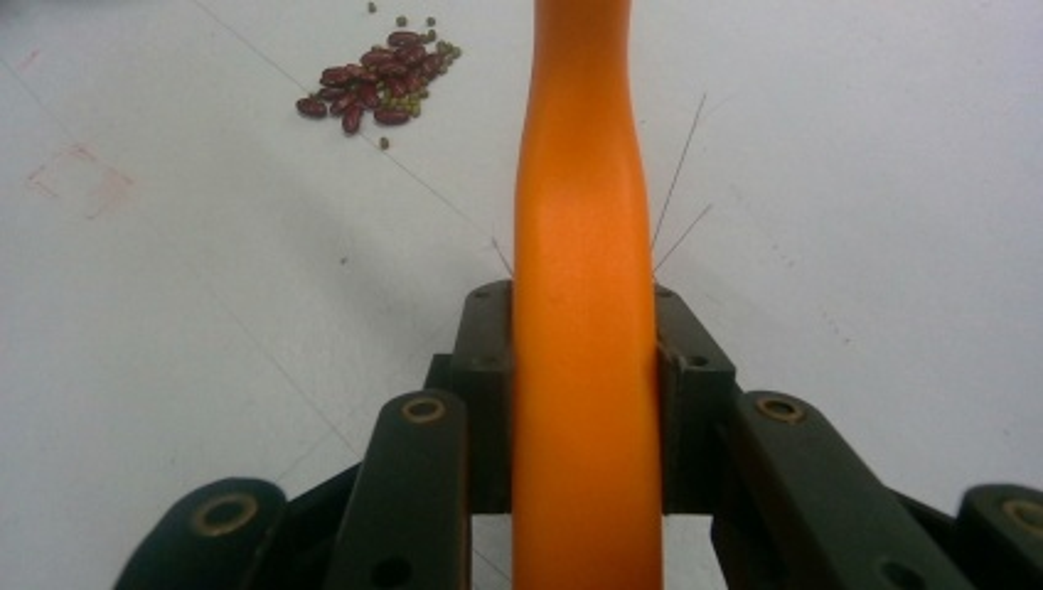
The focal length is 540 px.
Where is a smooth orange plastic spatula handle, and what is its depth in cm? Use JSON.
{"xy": [589, 522], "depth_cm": 7.5}
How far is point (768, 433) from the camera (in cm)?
6.6
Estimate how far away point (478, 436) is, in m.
0.08
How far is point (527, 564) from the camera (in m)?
0.07
